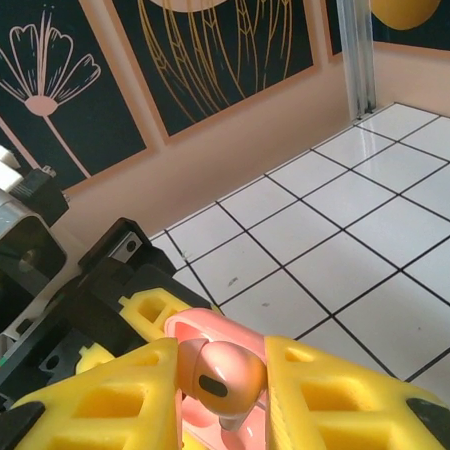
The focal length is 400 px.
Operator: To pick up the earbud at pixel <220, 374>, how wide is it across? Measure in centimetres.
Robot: I'd estimate 2.0cm.
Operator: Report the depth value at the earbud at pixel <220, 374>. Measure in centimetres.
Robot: 8.1cm from the camera.
